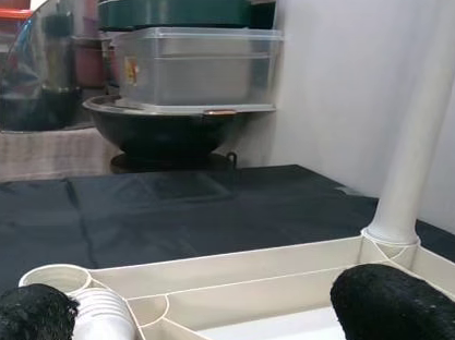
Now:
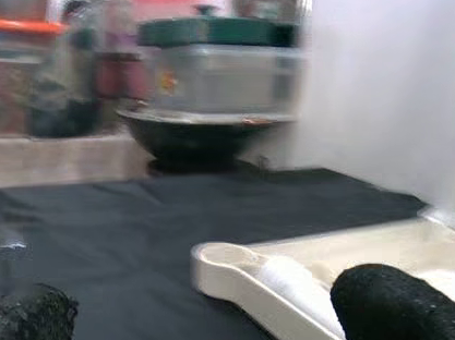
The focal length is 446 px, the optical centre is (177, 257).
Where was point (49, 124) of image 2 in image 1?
[20, 116]
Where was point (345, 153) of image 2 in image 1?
[322, 148]
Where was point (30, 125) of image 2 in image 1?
[1, 118]
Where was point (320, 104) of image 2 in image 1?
[298, 92]
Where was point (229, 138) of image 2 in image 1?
[196, 132]
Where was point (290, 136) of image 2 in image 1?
[271, 128]
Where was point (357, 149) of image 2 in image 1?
[334, 145]
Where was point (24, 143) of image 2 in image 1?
out of view
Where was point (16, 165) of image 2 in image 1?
out of view
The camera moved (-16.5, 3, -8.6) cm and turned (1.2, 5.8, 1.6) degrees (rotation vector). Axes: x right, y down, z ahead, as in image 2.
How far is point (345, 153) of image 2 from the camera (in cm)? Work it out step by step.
In image 1: (322, 148)
Lens distortion: small
Without the rotation = (322, 148) rotated by (-1.2, -5.8, -1.6) degrees = (270, 157)
Parallax in x = 270 - 345 = -75 px
Pixels from centre = 270 - 177 = 93 px
Depth = (focal length × move right - pixels from centre × move ahead) / parallax = (446 × (-16.5) - 93 × (-8.6)) / (-75) = (-7359 - (-799.8)) / (-75) = -6559.2 / (-75) = 87.5 cm
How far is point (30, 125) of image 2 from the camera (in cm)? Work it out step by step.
In image 1: (1, 118)
Lens distortion: small
Without the rotation = (1, 118) rotated by (-1.2, -5.8, -1.6) degrees = (-56, 128)
Parallax in x = -56 - 30 = -86 px
Pixels from centre = -56 - 177 = -233 px
Depth = (focal length × move right - pixels from centre × move ahead) / parallax = (446 × (-16.5) - (-233) × (-8.6)) / (-86) = (-7359 - 2003.8) / (-86) = -9362.8 / (-86) = 108.9 cm
